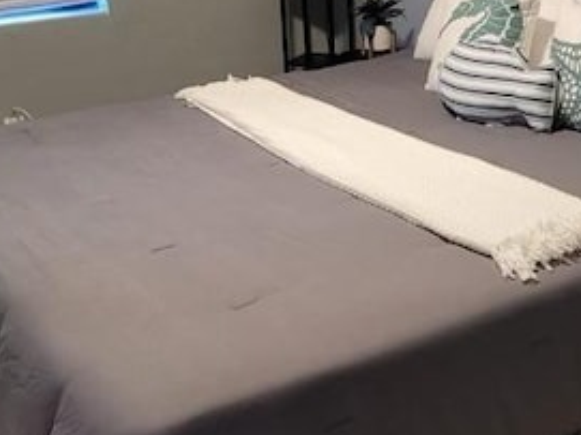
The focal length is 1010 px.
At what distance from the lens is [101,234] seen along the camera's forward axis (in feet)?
7.27

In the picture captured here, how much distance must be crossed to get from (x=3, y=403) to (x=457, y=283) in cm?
85

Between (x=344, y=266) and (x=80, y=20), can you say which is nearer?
(x=344, y=266)

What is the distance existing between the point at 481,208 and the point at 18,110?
266 centimetres

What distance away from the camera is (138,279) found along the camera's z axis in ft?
6.49

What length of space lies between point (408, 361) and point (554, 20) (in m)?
1.60

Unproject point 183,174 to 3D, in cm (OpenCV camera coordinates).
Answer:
(-27, -11, 257)

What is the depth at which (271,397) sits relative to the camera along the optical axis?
1.59 m

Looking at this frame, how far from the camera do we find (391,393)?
1699mm

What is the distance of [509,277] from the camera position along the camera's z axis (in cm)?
188

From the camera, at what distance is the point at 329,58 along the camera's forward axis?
4.71 m

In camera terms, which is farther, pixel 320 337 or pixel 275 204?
pixel 275 204

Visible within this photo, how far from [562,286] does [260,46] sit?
3093mm

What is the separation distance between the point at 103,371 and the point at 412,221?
0.77 meters

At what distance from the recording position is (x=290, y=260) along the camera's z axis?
6.61 ft

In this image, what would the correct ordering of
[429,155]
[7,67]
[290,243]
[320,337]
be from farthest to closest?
[7,67] > [429,155] > [290,243] > [320,337]

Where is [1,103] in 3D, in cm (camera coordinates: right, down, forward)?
(-120, -48, 426)

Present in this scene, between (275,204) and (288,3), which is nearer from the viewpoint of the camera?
(275,204)

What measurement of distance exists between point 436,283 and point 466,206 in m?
0.35

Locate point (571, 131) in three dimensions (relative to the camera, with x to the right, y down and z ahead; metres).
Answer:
(0.76, -0.23, 2.69)

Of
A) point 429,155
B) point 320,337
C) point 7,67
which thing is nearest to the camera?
point 320,337

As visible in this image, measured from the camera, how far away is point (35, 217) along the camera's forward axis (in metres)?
2.34

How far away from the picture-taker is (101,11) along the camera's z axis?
4.35 meters
